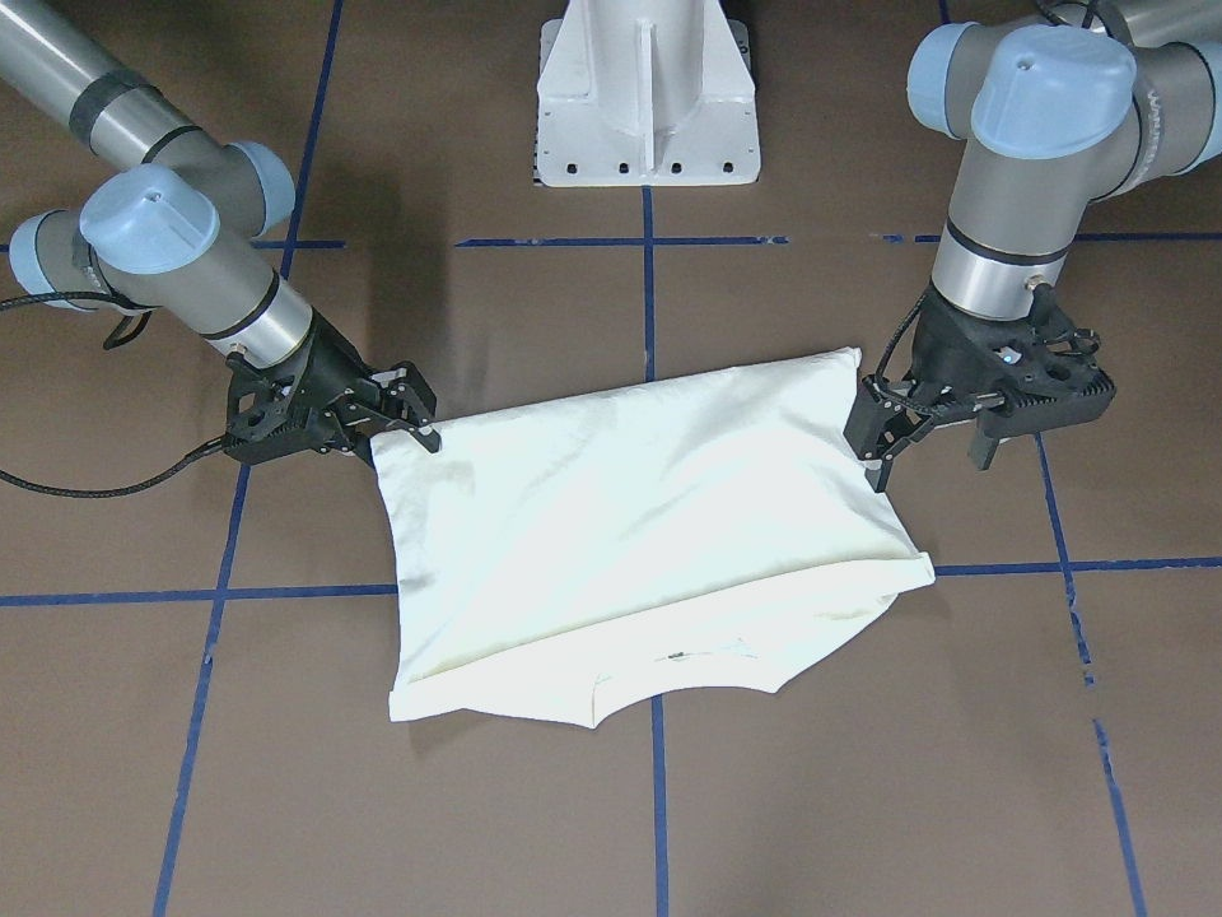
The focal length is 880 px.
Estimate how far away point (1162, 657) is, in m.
0.821
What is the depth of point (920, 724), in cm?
78.8
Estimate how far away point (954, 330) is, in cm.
55.1
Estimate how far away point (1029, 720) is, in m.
0.792
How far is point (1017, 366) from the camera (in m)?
0.573
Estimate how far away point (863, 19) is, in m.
1.174
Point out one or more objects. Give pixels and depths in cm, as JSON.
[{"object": "cream long-sleeve cat shirt", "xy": [733, 518], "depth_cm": 85.0}]
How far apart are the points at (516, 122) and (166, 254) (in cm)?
56.0
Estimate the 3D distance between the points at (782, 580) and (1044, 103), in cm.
47.9
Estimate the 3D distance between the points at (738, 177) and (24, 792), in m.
0.908
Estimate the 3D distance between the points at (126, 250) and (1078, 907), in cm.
87.0
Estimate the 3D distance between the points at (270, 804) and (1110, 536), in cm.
80.9
